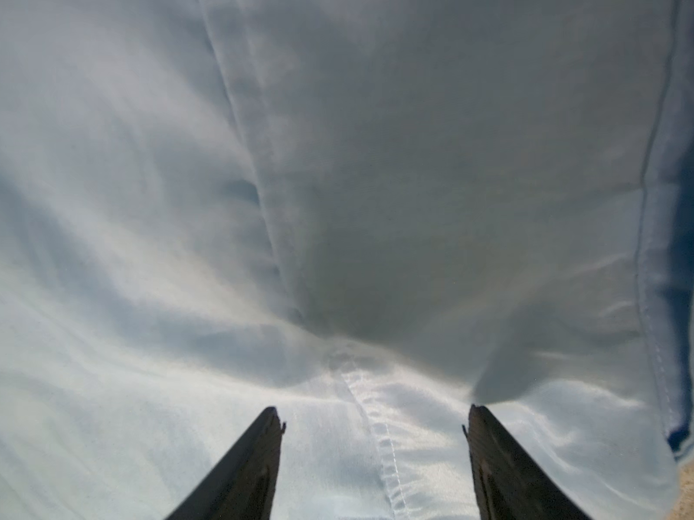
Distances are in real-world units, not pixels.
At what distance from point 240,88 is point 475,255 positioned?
0.087 metres

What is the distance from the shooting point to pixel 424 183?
0.089 m

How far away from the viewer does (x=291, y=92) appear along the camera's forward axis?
84 mm

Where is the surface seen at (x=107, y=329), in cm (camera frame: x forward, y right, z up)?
(12.2, -9.2, -2.5)

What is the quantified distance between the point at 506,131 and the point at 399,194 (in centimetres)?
3.5

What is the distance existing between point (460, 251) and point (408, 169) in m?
0.032

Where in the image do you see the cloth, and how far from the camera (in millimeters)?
(126, 225), 105 millimeters

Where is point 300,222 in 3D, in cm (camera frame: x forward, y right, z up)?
(9.9, -1.5, 1.2)

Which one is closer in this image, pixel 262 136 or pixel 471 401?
pixel 262 136

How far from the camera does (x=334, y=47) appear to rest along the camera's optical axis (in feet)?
0.259

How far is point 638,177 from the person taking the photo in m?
0.078

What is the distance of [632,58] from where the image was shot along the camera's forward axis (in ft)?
0.226

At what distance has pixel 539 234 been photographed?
0.091 meters

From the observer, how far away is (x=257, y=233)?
0.336 ft

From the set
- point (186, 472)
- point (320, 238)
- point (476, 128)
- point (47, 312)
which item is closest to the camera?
point (476, 128)

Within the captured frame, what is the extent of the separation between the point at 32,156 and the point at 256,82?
0.238 ft

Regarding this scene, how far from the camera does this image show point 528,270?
0.097 m

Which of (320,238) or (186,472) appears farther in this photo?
(186,472)
